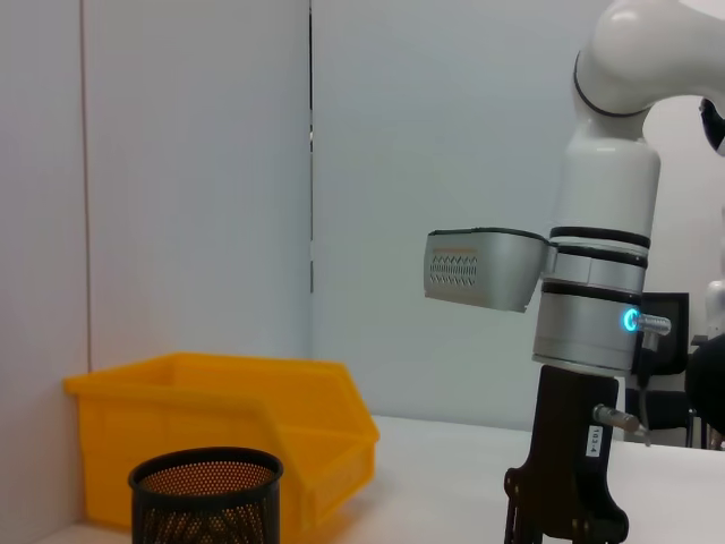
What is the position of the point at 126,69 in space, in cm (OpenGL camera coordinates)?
(-19.9, 17.9, -60.7)

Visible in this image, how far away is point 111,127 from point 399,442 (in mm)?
452

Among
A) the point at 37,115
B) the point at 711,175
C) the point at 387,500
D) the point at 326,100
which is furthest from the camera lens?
the point at 711,175

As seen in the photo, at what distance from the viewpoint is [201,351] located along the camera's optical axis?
28.30 inches

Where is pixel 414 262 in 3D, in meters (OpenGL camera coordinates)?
(0.077, 0.016, -0.885)

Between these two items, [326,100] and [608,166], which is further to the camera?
[326,100]

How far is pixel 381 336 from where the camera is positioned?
90.8 centimetres

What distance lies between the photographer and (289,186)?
88.2 centimetres

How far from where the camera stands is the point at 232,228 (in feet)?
2.51

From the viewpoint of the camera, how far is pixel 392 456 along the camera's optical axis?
738 millimetres

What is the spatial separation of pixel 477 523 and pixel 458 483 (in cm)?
9.1

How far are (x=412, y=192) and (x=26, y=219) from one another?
1.600 ft

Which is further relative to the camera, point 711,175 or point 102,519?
point 711,175

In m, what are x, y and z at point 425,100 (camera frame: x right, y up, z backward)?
(0.089, 0.219, -0.866)

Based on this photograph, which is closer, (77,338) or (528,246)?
(528,246)

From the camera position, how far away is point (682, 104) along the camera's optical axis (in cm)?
251.2

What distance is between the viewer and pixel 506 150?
0.83 m

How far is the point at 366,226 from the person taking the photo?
2.969 feet

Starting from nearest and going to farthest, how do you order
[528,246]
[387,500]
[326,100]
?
1. [528,246]
2. [387,500]
3. [326,100]

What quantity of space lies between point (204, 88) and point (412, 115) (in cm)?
28.0

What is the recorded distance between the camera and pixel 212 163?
72.7 centimetres

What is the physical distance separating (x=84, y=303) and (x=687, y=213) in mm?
2449

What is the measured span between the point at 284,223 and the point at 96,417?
38.9 centimetres
